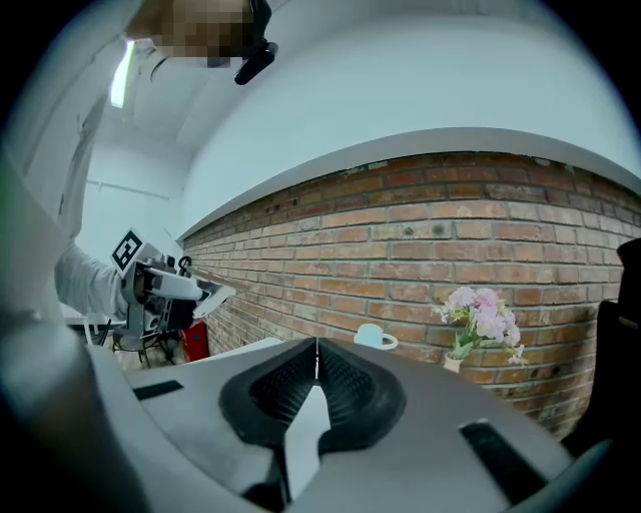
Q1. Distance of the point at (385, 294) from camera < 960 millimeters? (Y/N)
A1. Y.

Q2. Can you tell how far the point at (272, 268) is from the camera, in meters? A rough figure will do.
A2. 0.68 meters.

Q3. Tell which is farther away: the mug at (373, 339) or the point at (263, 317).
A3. The point at (263, 317), it's more distant.

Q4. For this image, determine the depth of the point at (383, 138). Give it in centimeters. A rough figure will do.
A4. 32 centimeters, roughly.

